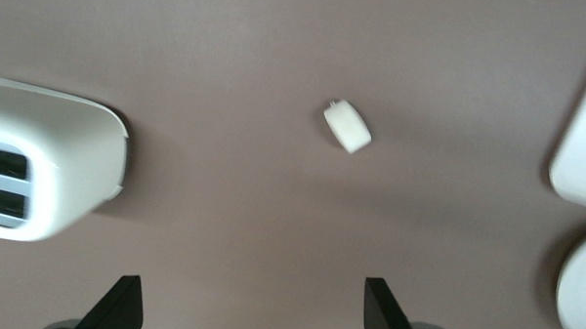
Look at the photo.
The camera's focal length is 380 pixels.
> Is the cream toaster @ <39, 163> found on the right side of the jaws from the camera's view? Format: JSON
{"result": false}
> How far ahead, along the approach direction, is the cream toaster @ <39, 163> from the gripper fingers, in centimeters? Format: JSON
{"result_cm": 19.4}
